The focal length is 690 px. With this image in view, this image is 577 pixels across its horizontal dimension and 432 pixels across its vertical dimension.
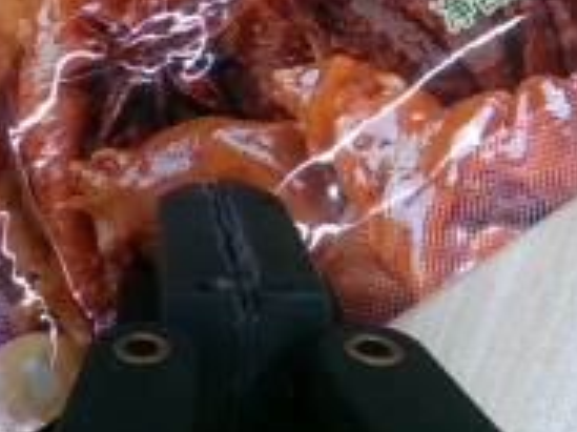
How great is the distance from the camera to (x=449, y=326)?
0.115 metres

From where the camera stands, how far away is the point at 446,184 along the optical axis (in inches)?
4.57

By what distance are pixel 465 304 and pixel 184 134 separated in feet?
0.172

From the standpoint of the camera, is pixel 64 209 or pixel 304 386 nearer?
pixel 304 386

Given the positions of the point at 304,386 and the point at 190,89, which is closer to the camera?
the point at 304,386

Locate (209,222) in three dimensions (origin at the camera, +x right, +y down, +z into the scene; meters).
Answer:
(-0.010, 0.001, 0.085)

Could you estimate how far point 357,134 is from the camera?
0.114m

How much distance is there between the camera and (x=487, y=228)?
11.6cm

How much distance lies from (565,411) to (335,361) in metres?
0.057

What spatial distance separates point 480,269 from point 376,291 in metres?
0.019

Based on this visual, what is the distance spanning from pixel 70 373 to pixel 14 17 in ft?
0.205

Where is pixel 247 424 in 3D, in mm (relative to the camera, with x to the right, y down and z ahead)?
(-5, 24, 79)

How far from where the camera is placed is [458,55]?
12.1cm

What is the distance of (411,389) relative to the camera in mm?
68

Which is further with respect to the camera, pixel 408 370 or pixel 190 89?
pixel 190 89

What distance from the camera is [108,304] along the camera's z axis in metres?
0.101

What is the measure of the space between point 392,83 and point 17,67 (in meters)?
0.063

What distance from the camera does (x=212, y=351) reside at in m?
0.076

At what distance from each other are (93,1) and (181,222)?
54mm

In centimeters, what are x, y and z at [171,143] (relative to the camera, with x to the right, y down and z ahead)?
(-1.9, -1.2, 10.9)

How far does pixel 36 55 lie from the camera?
111 millimetres
